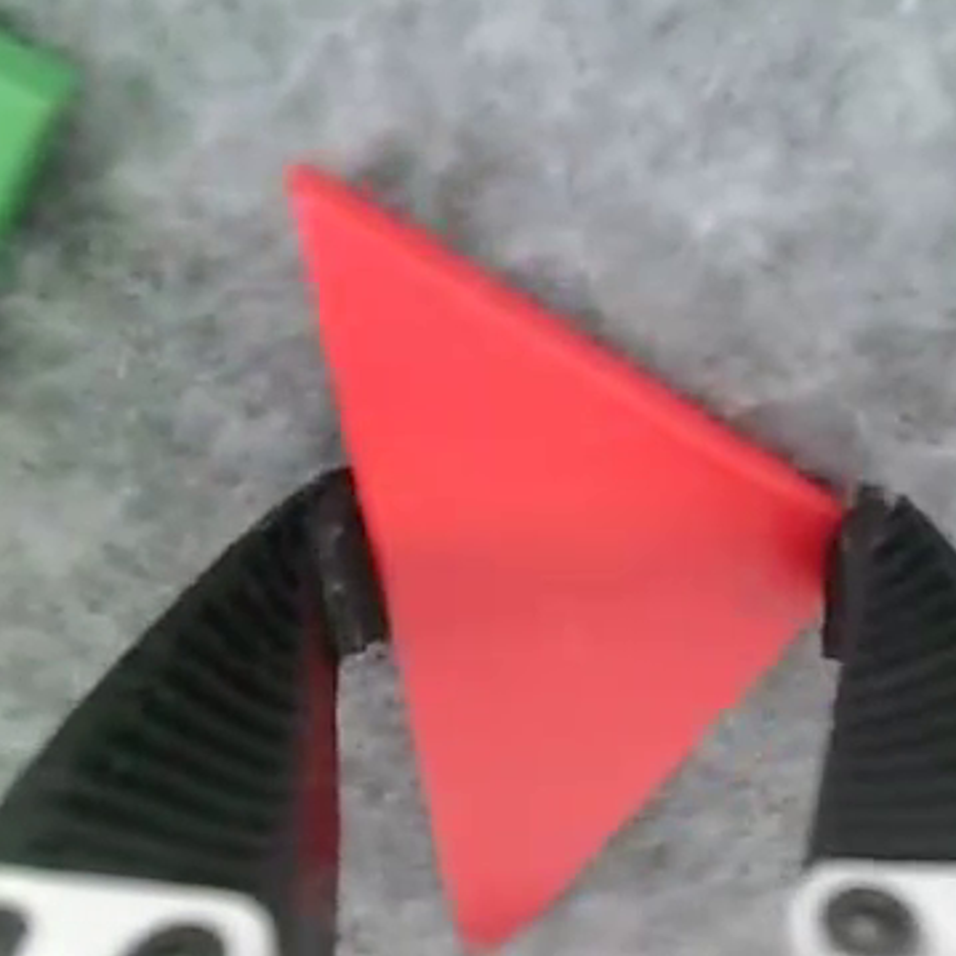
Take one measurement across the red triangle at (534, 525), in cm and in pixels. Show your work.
Real size ≈ 3.9 cm
Opposite edges: (380, 560), (788, 468)
Size in pixels = √((788 − 380)² + (560 − 468)²) = 418 px
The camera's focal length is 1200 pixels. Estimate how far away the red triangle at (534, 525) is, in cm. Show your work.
Depth = focal length × real size ÷ size in pixels = 1200 × 3.9 ÷ 418 = 11.2 cm
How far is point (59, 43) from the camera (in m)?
0.091
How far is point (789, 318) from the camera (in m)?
0.111
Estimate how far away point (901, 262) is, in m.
0.110
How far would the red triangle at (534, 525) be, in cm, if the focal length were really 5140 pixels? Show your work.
Depth = focal length × real size ÷ size in pixels = 5140 × 3.9 ÷ 418 = 48.0 cm
